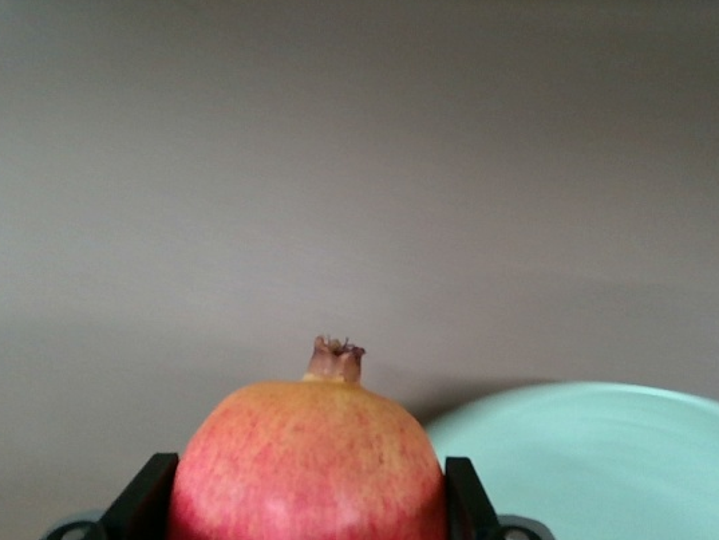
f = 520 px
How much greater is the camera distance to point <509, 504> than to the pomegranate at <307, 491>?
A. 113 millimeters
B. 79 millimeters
A. 113 millimeters
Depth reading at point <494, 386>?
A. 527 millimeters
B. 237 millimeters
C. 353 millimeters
B. 237 millimeters
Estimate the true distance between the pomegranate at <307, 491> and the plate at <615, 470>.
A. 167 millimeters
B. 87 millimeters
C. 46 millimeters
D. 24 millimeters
A. 167 millimeters
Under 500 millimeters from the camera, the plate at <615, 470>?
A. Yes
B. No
A. Yes
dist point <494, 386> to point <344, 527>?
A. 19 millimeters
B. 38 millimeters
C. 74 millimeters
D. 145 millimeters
D. 145 millimeters
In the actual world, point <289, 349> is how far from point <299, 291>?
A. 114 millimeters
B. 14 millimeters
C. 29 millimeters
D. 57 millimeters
C. 29 millimeters
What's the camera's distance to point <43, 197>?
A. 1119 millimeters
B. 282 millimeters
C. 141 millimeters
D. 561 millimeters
B. 282 millimeters
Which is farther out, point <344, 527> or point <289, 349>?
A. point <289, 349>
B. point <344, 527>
A. point <289, 349>
